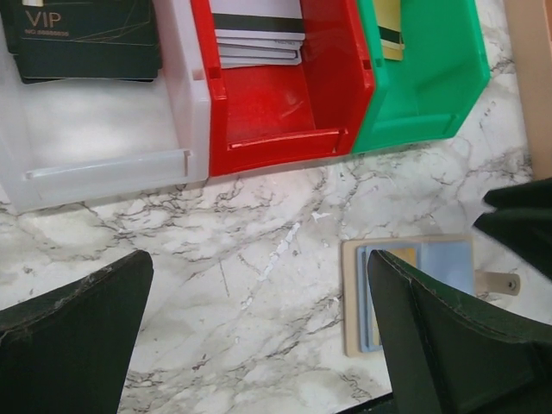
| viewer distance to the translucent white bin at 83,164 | 0.226 m |
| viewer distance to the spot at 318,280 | 0.328 m |
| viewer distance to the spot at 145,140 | 0.280 m |
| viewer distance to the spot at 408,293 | 0.105 m |
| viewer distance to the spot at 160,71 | 0.287 m |
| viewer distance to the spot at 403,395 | 0.109 m |
